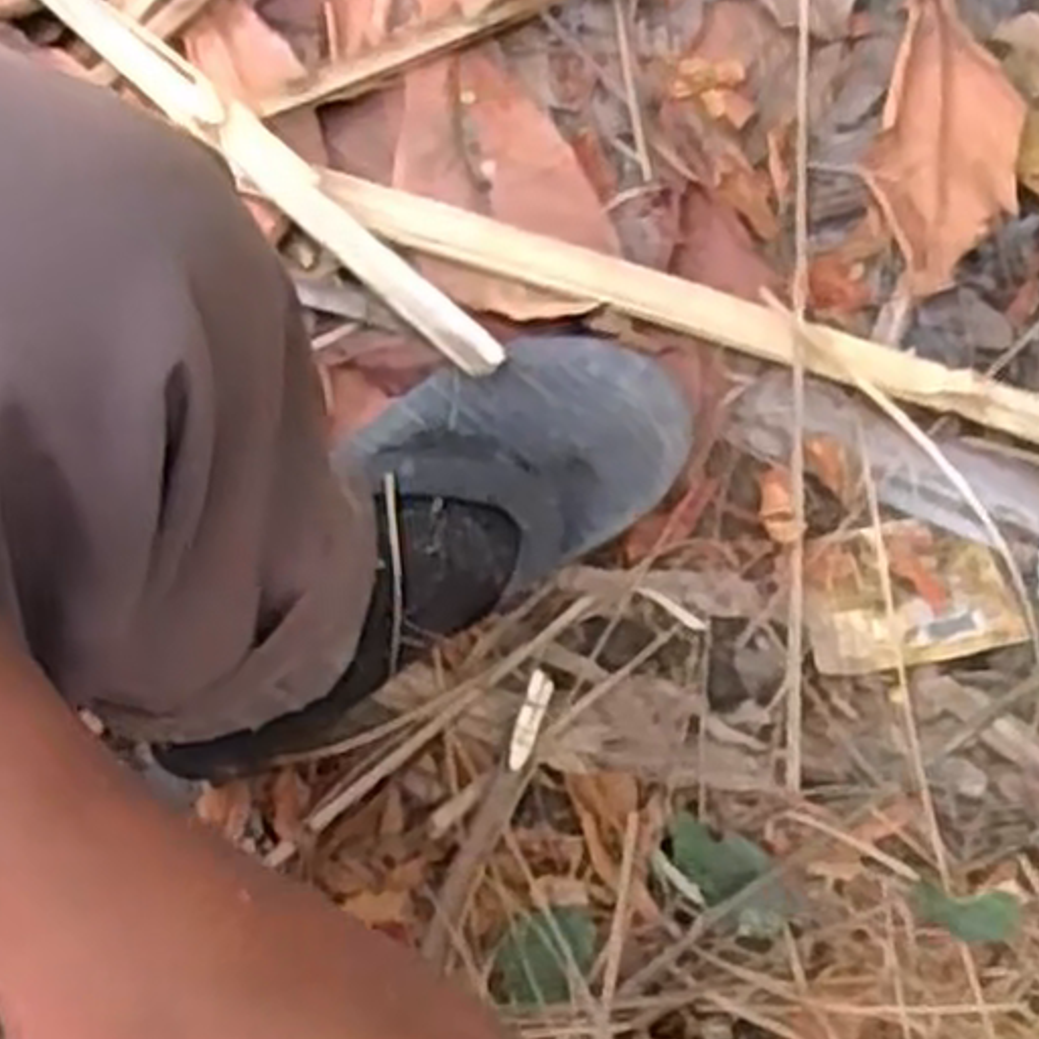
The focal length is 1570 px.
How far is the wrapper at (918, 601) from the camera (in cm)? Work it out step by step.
Edges: (800, 603), (1029, 603)
Physical size: about 11.7 cm
Size in pixels = 1029 - 800 = 229 px
Distance = focal length * physical size / size in pixels = 1570 * 11.7 / 229 = 80.2 cm
